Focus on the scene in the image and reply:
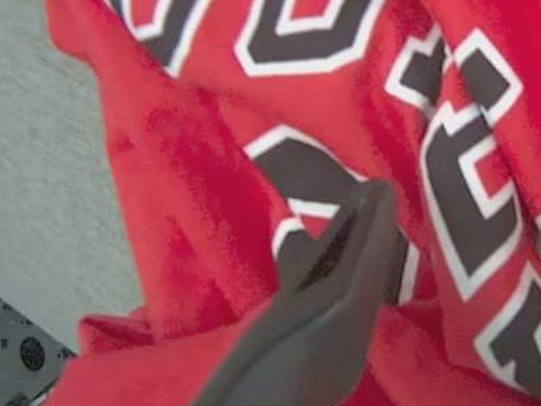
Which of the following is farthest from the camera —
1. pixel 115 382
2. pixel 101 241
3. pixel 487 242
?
pixel 101 241

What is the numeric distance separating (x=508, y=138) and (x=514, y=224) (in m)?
0.015

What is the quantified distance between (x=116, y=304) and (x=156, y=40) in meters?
0.089

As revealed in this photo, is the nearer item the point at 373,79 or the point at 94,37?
the point at 373,79

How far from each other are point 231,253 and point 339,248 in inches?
2.30

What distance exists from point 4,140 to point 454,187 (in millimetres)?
148

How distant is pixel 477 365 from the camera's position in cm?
10.5

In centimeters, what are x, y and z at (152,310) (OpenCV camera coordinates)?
(-2.4, 2.4, 16.8)

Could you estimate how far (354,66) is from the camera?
0.410 ft

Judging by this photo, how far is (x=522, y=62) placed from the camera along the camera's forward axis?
10.9 cm

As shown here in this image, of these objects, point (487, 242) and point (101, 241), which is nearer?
point (487, 242)

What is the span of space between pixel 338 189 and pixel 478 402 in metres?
0.048

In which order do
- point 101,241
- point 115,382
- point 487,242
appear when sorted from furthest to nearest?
point 101,241 > point 115,382 > point 487,242

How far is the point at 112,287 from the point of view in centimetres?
20.9

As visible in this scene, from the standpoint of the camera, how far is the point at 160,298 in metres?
0.167

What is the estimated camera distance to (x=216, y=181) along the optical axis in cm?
15.7

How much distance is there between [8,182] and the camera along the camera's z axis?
0.220 metres

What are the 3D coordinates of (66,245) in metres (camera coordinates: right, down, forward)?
(-0.053, 0.011, 0.213)

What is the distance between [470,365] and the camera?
4.18 inches

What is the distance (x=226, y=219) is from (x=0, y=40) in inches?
3.71

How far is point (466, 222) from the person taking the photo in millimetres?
107

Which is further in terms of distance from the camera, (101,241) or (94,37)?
(101,241)

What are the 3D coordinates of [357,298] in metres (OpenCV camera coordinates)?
(0.011, 0.013, 0.090)
